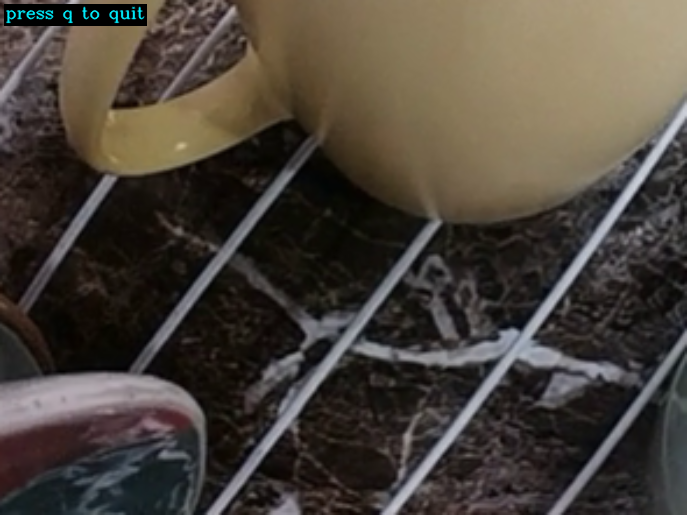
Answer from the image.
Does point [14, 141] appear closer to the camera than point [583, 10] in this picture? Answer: No
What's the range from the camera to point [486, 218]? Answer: 15 cm
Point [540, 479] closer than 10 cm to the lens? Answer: No
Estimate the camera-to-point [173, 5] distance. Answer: 18 cm
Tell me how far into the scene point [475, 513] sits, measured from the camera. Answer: 18 cm
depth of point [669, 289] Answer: 18 cm
